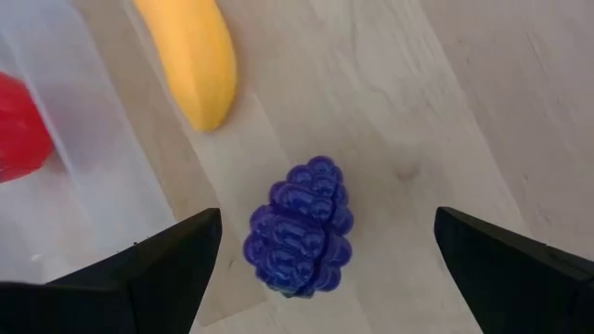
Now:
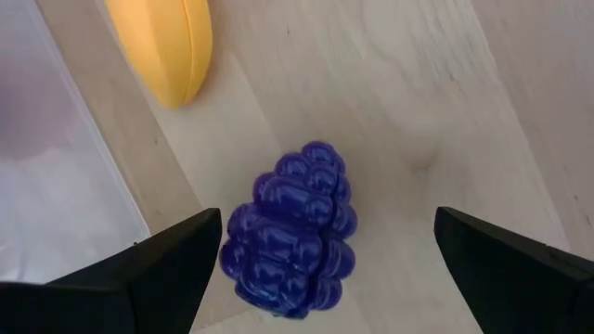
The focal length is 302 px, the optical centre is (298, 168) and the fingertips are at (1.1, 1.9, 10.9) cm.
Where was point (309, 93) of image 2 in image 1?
[313, 118]
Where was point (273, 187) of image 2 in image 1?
[285, 192]
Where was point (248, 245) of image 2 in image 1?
[266, 237]
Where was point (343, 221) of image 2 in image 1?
[341, 218]
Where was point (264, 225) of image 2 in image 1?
[279, 221]
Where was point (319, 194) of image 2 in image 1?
[322, 197]
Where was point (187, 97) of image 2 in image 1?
[216, 124]
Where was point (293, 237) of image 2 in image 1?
[301, 229]
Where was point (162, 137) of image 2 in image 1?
[194, 155]
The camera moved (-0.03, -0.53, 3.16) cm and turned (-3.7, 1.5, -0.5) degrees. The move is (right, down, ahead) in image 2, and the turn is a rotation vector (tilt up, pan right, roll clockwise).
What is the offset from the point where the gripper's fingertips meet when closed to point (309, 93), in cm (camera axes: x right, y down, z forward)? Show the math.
Match in image 1: (313, 118)
Lens distortion: small
Without the rotation = (313, 118) rotated by (3.7, -1.5, 0.5) degrees = (306, 98)
Parallax in y = 98 − 93 = 5 px, too small to triangulate
Depth by eye ≈ 13.9 cm
Right of the camera = (x − centre x) × depth ÷ focal length = (309 − 298) × 13.9 ÷ 302 = 0.5 cm
Down from the camera = (y − centre y) × depth ÷ focal length = (93 − 168) × 13.9 ÷ 302 = -3.5 cm
Offset = (right, down, depth) − fingertips = (0.5, -3.5, 13.9) − (1.1, 1.9, 10.9) = (-0.6, -5.4, 3.0) cm
Would closing now pinch that exact spot? no
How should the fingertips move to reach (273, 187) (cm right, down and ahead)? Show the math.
Match in image 1: (285, 192)
Lens distortion: small
Without the rotation = (285, 192) rotated by (3.7, -1.5, 0.5) degrees = (277, 172)
Parallax in y = 172 − 187 = -15 px
Pixels from centre = 172 − 168 = 4 px
Depth = (focal length × move down − pixels from centre × move ahead) ÷ parallax = (302 × (-0.53) − 4 × 3.16) ÷ (-15) = (-160.06 − 12.64) ÷ (-15) = -172.7 ÷ (-15) = 11.5 cm
Right of the camera = (x − centre x) × depth ÷ focal length = (273 − 298) × 11.5 ÷ 302 = -1.0 cm
Down from the camera = (y − centre y) × depth ÷ focal length = (187 − 168) × 11.5 ÷ 302 = 0.7 cm
Offset = (right, down, depth) − fingertips = (-1.0, 0.7, 11.5) − (1.1, 1.9, 10.9) = (-2.1, -1.2, 0.6) cm
Would closing now pinch that exact spot? maybe
